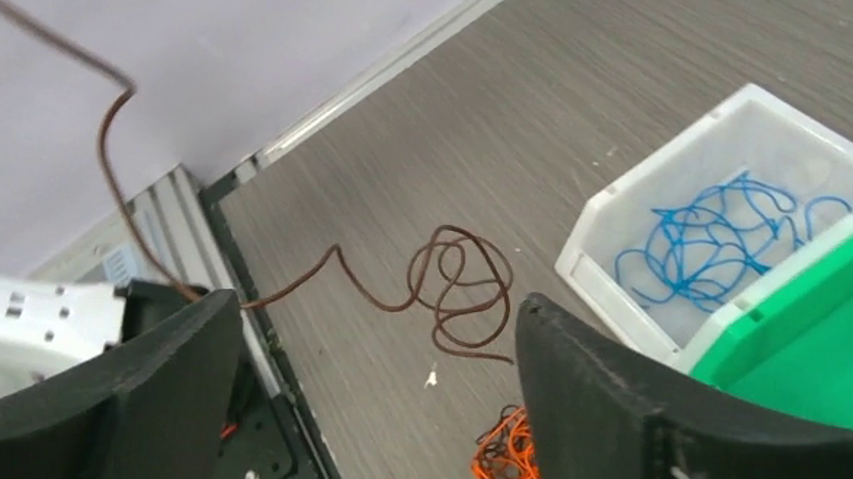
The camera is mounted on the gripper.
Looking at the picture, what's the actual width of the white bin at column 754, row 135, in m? Around 0.12 metres.
